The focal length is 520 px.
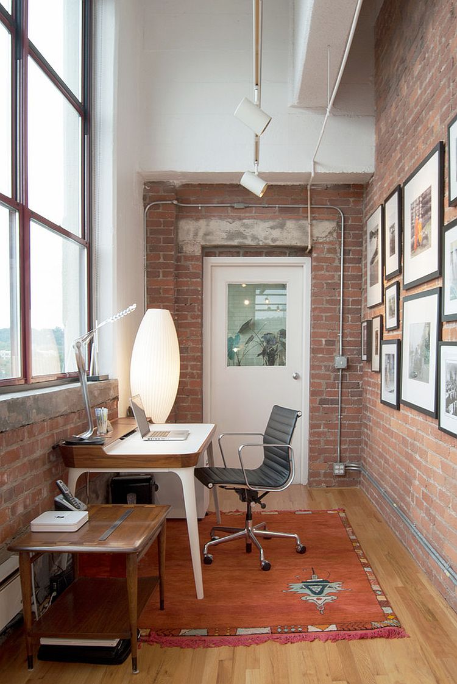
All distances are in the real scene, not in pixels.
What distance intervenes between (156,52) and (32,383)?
130 inches

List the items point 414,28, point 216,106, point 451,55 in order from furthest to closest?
point 216,106
point 414,28
point 451,55

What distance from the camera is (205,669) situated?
2.19 m

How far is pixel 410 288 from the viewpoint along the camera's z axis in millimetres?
3377

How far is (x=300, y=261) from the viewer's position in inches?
197

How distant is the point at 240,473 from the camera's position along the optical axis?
3.50m

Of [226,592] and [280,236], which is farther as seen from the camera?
[280,236]

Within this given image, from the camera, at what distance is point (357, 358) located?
4859mm

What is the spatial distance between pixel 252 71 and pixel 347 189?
4.37ft

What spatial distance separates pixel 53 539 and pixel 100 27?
364 centimetres

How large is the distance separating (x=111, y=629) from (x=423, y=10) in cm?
370

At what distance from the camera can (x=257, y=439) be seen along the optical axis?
4.98 meters

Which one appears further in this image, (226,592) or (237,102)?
(237,102)

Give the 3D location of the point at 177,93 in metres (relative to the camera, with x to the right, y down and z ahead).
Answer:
(-0.45, -2.17, 4.57)

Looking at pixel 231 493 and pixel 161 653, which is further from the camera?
pixel 231 493

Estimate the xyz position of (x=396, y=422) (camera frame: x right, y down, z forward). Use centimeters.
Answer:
(119, 57, 371)

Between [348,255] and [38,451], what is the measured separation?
336cm

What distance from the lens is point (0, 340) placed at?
2.49 m

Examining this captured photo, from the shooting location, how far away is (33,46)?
2.90 meters

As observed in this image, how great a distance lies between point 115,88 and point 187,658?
373cm

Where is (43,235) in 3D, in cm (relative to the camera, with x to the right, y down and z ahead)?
(-107, -62, 303)

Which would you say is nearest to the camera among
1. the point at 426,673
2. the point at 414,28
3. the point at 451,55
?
the point at 426,673

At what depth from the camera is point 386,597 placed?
2.76m
